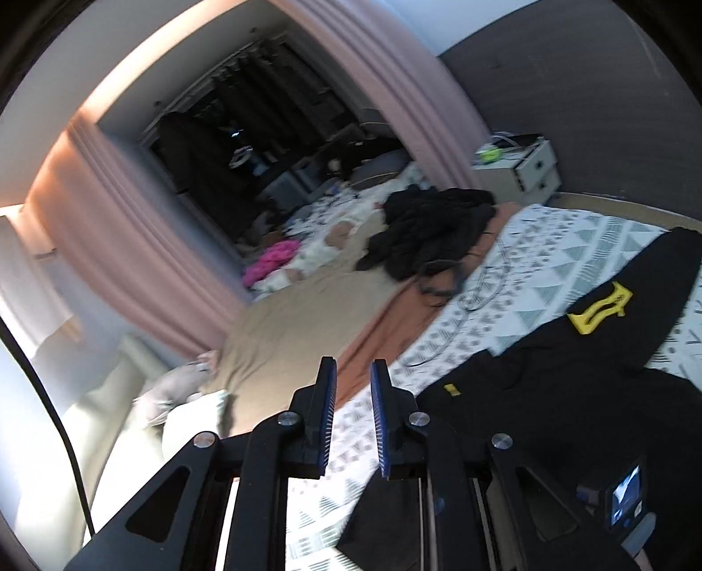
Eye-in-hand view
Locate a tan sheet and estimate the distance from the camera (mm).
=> (303, 325), 1122 mm
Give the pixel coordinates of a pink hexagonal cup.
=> Pink hexagonal cup not visible.
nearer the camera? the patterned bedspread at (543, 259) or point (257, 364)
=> patterned bedspread at (543, 259)
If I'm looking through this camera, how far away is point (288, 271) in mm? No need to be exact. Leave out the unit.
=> 1482
